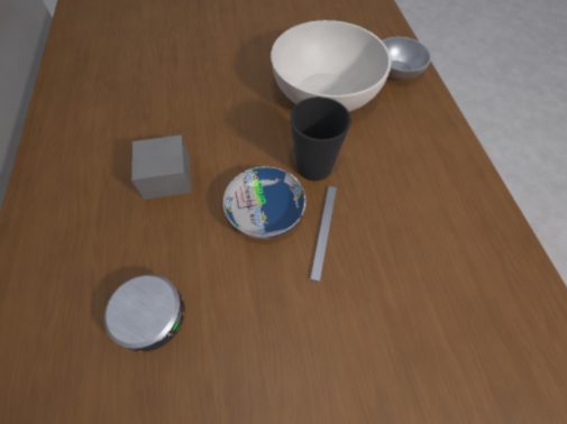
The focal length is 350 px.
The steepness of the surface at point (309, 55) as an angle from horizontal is 50 deg.
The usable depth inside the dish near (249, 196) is 2.3 centimetres.
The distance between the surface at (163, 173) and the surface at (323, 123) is 23.8 centimetres.
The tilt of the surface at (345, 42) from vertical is 21 deg.
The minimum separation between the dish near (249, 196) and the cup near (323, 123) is 2.2 centimetres.
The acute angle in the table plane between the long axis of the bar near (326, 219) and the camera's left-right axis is 77 deg.
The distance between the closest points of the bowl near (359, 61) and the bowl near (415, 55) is 1.2 centimetres.
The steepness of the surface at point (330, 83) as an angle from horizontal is 0 deg.
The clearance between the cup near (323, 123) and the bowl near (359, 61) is 3.6 centimetres.
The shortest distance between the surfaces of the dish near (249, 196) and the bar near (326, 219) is 3.2 centimetres.
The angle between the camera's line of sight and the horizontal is 60 deg.
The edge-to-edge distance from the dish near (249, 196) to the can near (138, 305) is 10.4 centimetres.
